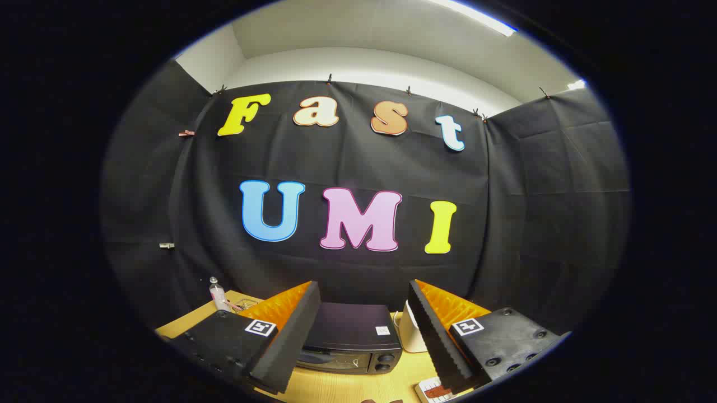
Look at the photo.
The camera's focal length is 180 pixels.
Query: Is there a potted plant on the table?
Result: No, there isn't.
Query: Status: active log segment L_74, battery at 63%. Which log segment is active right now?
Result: The active log segment is L_74.
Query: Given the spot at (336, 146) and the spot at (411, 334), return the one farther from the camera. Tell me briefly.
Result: the spot at (336, 146)
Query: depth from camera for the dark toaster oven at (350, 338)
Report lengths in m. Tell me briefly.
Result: Roughly 0.307 meters.
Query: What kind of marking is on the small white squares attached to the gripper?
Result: They have black-and-white square patterns that look like fiducial markers.
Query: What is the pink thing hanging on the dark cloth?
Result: It is a large cut-out letter M.
